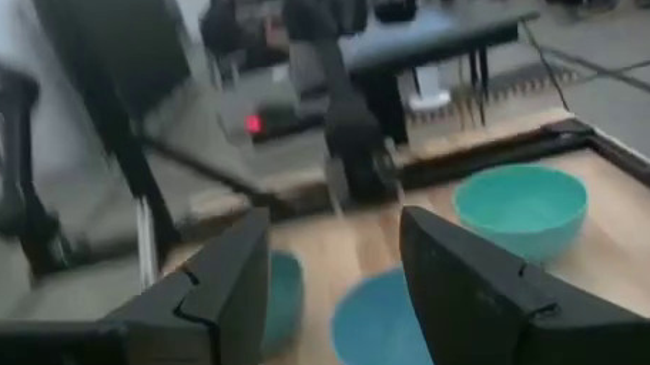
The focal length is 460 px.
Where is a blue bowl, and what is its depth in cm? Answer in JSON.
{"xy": [377, 334], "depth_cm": 47.1}
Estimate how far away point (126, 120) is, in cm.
74.0
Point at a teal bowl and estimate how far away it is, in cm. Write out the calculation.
Position in the image: (519, 200)
Opposite edges: (471, 178), (578, 232)
Size in pixels = sqrt((578 - 471)^2 + (232 - 178)^2) = 120 px
Real size: about 14.5 cm
Distance = focal length * real size / size in pixels = 460 * 14.5 / 120 = 55.6 cm
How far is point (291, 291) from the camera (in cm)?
57.5
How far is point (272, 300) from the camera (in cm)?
59.5
